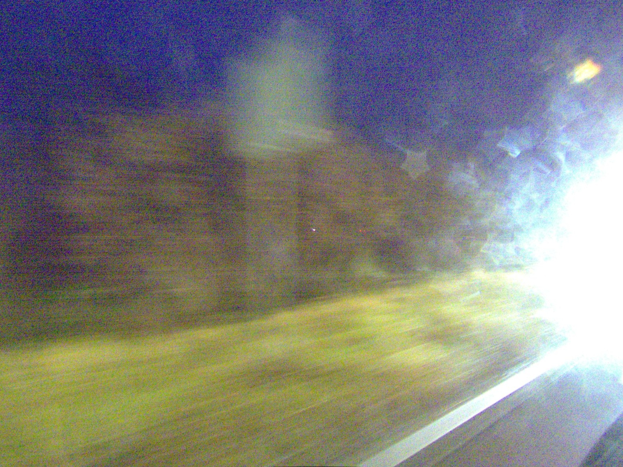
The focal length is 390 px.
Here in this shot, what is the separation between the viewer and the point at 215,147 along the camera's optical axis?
380 inches

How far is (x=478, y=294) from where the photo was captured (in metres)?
7.22

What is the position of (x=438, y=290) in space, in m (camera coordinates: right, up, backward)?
(2.42, -1.04, -7.31)

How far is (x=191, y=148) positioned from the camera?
7068 millimetres

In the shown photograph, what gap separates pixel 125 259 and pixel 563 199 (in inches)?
3484

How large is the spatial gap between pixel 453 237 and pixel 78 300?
12.2 metres

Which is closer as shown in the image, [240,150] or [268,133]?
[268,133]

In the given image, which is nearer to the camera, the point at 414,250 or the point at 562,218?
the point at 414,250

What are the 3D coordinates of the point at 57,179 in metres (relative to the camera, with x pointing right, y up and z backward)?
(-4.96, 1.01, -7.63)

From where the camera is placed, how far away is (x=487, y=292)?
290 inches

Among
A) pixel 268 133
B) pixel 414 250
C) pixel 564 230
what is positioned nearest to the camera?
pixel 268 133

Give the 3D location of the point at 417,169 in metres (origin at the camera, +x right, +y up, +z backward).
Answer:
(3.64, 2.13, -13.20)

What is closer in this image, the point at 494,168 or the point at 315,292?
the point at 315,292

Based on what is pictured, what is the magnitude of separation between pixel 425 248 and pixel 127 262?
11.4m

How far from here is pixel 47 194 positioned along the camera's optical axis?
257 inches

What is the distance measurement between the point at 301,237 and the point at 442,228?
6567 millimetres

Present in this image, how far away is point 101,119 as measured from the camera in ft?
18.8

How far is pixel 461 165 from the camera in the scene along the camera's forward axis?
41.1 ft

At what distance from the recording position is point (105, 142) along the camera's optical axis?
20.1 feet

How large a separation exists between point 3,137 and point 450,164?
11053 millimetres

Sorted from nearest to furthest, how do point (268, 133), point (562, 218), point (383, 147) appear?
point (268, 133), point (383, 147), point (562, 218)

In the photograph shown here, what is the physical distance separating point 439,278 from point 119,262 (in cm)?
657

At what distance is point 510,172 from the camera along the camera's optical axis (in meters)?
13.1
